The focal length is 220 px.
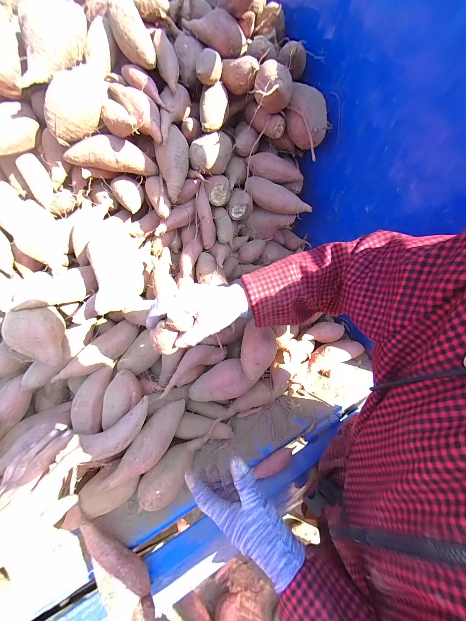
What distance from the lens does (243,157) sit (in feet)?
1.83

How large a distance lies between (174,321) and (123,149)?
1.254 ft

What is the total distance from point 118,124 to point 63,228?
0.26m

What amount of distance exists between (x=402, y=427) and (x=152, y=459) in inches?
15.32

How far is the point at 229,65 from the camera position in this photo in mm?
461

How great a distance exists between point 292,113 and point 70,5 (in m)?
0.47

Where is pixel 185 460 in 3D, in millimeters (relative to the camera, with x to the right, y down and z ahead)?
(-92, 293, 435)

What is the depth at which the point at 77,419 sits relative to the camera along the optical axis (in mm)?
433

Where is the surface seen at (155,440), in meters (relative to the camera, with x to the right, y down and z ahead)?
(-0.144, 0.240, 0.413)

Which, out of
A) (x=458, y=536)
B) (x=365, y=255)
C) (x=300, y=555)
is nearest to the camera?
(x=458, y=536)

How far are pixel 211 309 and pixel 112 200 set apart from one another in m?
0.41

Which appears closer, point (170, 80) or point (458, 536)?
point (458, 536)

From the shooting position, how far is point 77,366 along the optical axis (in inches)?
17.90

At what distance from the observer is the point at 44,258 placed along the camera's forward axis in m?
0.49

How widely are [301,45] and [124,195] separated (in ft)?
1.45

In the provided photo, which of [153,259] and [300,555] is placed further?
[153,259]

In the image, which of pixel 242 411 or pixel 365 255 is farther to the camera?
pixel 242 411

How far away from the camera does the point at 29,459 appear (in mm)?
325

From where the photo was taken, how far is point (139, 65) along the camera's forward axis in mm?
431

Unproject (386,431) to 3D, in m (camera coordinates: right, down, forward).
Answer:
(0.173, 0.136, 0.251)

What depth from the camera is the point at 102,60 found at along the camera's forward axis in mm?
437

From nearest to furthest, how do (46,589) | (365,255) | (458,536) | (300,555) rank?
(458,536), (300,555), (365,255), (46,589)

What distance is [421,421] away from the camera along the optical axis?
209 millimetres
